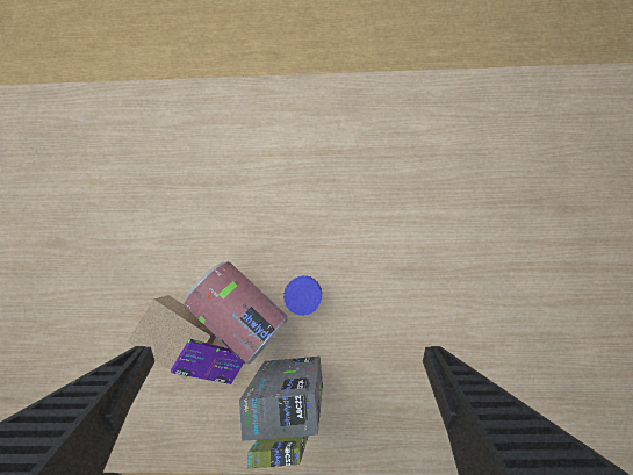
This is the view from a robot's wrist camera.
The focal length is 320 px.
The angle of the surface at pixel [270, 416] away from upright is 90 deg.
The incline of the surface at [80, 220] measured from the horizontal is 0 deg.
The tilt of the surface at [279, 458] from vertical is 77 deg.
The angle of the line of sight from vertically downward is 4 deg.
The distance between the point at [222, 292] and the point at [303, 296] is 102 mm.
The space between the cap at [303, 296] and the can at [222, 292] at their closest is 7 mm.
